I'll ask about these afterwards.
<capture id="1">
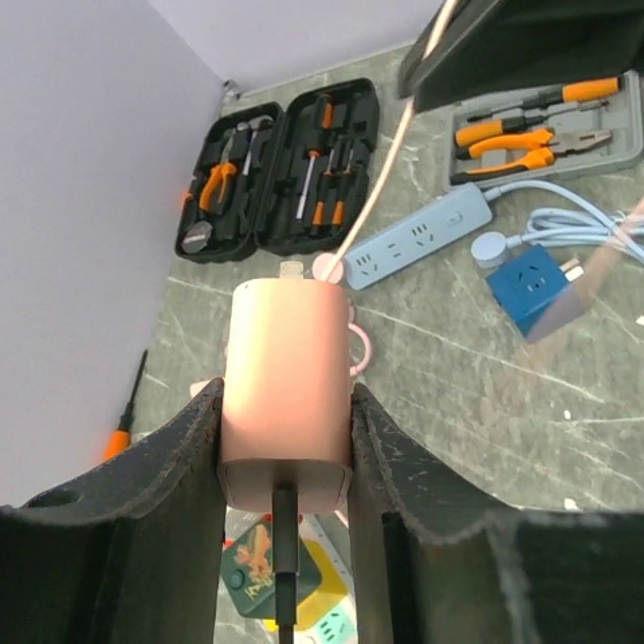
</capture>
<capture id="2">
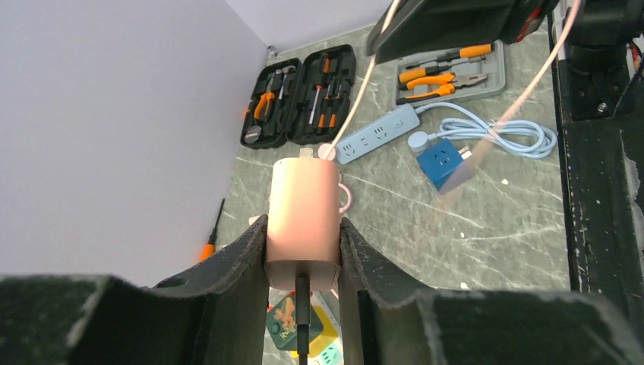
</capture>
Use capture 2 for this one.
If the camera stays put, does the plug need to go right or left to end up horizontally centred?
Left
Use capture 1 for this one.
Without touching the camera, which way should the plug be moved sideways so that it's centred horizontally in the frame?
Left
